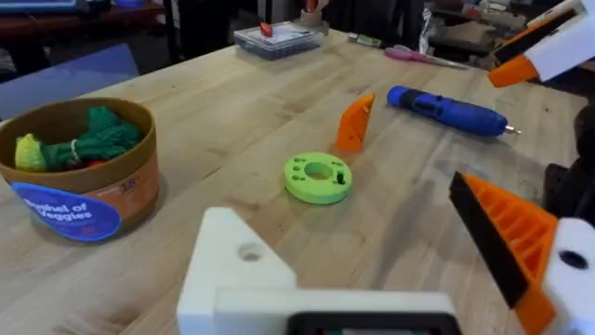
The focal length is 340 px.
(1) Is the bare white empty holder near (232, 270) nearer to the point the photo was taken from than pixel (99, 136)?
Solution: yes
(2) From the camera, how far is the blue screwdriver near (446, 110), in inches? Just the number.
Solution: 23.3
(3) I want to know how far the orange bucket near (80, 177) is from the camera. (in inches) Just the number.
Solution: 11.0
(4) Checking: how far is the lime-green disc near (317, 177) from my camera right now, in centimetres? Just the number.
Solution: 45.4
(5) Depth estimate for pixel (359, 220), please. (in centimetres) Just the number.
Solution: 40.3
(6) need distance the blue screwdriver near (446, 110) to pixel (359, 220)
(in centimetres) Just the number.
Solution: 31.5
